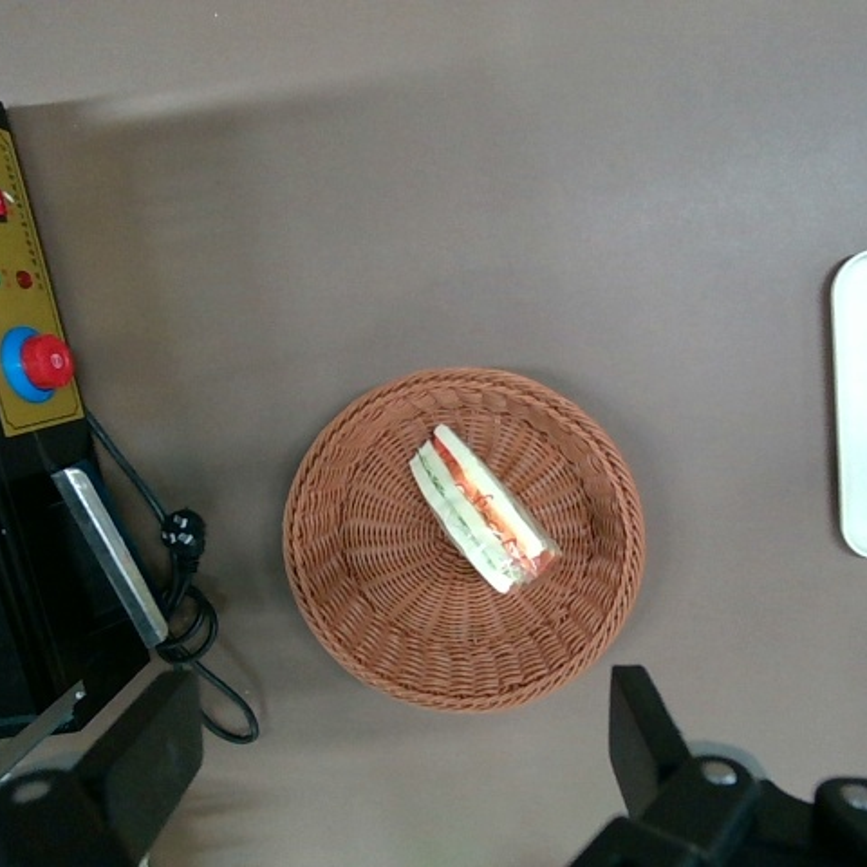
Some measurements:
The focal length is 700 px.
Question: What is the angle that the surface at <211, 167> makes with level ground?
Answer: 0°.

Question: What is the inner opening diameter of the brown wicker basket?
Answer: 27.4cm.

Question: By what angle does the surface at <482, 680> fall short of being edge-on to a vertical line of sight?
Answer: 39°.

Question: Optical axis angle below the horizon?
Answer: 78°.

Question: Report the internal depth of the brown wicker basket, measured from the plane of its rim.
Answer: 5.0cm.

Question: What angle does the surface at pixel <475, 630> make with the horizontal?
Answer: 13°.

